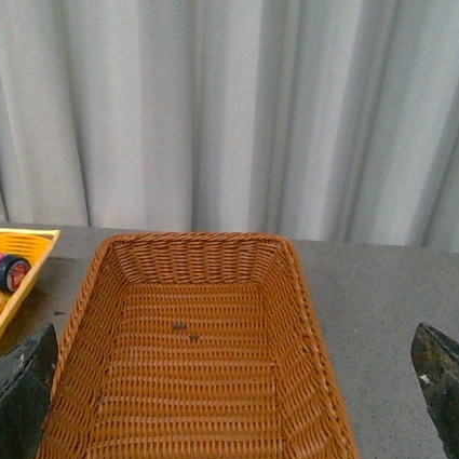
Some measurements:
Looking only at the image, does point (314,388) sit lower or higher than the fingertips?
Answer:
lower
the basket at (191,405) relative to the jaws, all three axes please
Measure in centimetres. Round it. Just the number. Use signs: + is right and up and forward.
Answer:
(-1, -27, 19)
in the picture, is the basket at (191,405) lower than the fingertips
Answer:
yes
